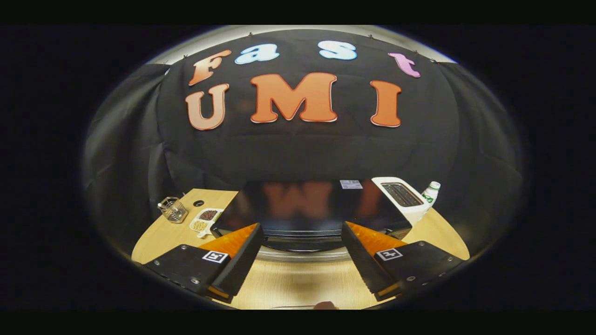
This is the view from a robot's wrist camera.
How far away from the viewer does the point at (198,184) sit in cm? Format: JSON
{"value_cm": 85.1}
how far apart the wooden table near (298,284) and the point at (217,159)
(Unit: cm) Format: JSON
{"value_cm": 77.9}
So how far away from us is the green label near (430,191) in this picture in cm? Format: JSON
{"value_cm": 35.6}
From the camera, how far is the wooden table near (298,284) in cm? Format: JSON
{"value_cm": 26.0}
Estimate depth: the white dish near (205,219). (Unit: cm) Format: JSON
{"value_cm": 46.3}
What's the distance from my viewpoint to the point at (193,83) in cm? Format: JSON
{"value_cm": 53.4}
Let me know whether the toaster oven near (298,204) is farther from the camera than 10 cm. Format: JSON
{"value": true}
What's the distance from my viewpoint to the white toaster near (402,197) in cm? Format: JSON
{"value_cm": 37.0}
